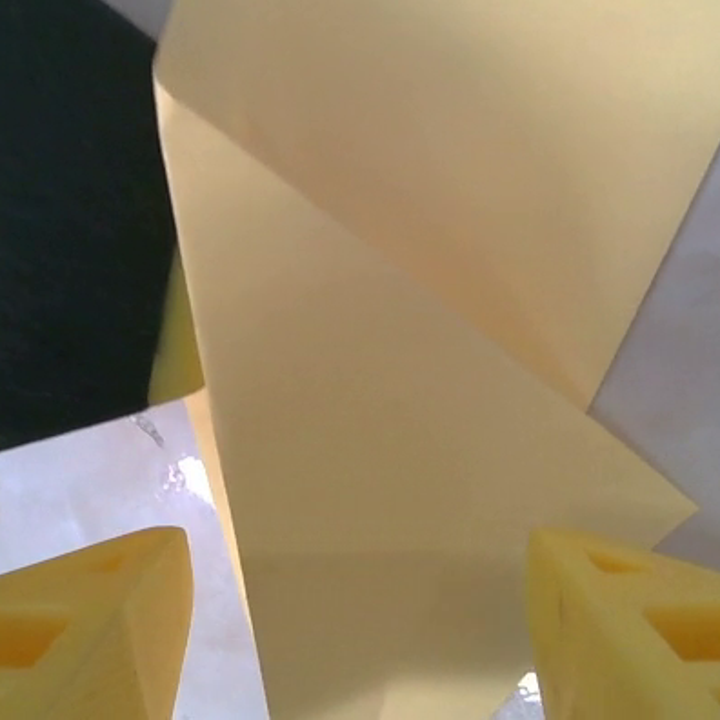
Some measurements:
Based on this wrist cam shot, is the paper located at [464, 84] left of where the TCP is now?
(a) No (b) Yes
(a)
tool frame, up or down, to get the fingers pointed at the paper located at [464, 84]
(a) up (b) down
(a)
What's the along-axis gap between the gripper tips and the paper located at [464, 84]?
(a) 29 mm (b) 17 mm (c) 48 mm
(c)
